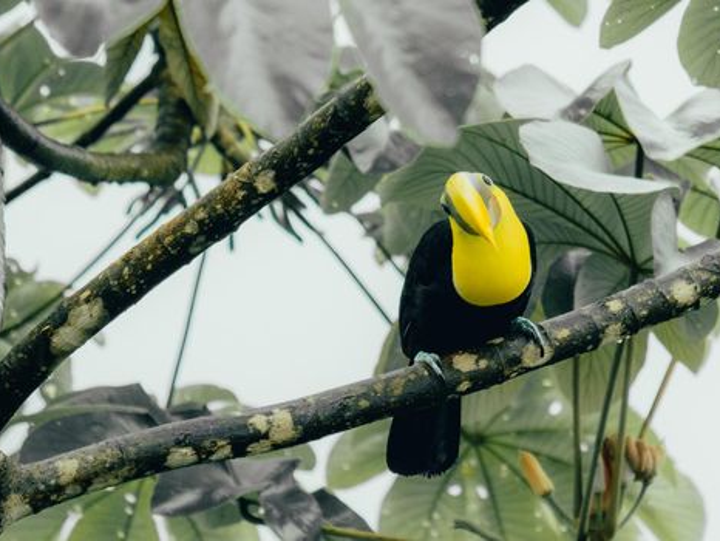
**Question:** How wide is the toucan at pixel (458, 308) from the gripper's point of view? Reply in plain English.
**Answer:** About 19 centimeters, judging by the image.

